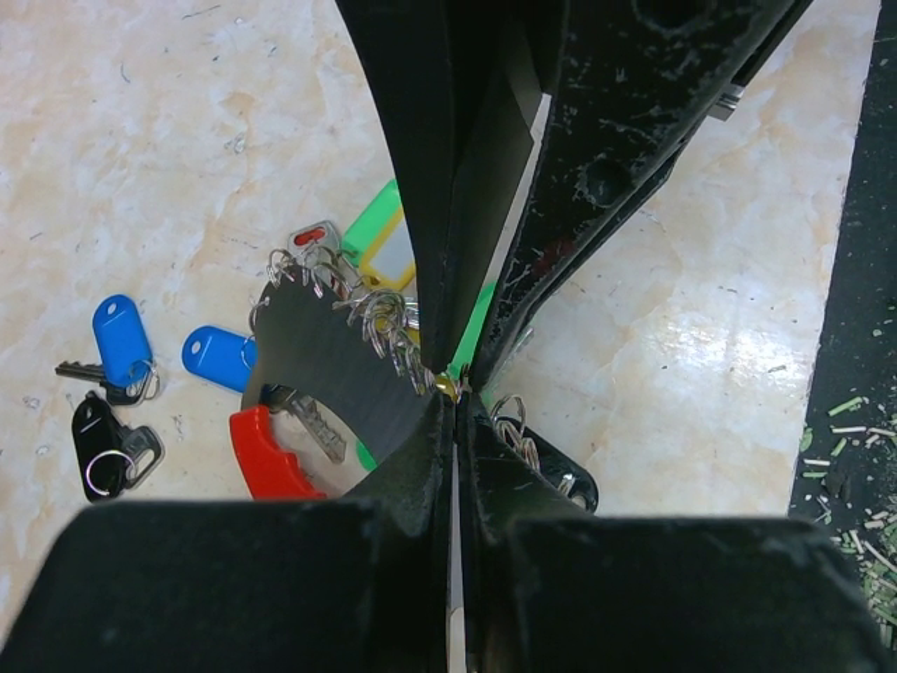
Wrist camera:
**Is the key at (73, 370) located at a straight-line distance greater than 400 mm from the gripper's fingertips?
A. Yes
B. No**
B

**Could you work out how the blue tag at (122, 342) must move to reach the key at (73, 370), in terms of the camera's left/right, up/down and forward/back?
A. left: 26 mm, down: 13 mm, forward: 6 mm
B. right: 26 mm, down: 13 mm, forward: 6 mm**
A

